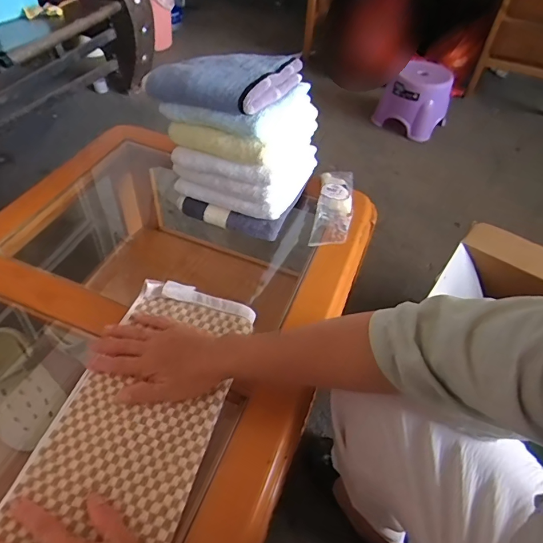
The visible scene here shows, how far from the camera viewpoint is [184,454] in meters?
0.429

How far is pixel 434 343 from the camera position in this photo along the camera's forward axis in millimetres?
350

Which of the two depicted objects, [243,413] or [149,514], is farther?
[243,413]

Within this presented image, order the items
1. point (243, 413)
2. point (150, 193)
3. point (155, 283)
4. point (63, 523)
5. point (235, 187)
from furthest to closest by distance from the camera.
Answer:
point (150, 193)
point (235, 187)
point (155, 283)
point (243, 413)
point (63, 523)

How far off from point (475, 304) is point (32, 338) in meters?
0.812

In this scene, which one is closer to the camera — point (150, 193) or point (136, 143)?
point (136, 143)

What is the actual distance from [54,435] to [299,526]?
492 millimetres

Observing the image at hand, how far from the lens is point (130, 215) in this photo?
1.071 metres

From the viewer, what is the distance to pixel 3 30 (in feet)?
4.215

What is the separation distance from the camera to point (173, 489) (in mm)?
406

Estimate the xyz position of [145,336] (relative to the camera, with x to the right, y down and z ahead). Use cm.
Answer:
(-15.3, 8.0, 50.5)

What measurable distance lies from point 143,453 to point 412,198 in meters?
1.355

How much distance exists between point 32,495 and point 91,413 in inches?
3.44

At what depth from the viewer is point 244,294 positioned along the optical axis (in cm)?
106.0

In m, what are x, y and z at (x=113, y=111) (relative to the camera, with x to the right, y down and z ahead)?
(-0.647, -0.654, 1.696)

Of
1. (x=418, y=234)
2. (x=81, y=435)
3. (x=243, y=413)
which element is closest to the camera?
(x=81, y=435)

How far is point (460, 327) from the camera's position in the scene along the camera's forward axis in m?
0.339

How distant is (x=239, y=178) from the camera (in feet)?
1.968

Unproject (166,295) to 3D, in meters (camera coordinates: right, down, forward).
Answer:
(-0.139, 0.032, 0.547)

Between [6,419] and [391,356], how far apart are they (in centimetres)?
68.1

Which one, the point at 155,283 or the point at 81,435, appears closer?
the point at 81,435

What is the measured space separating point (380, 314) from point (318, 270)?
25.0cm

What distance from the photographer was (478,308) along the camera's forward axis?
346 mm
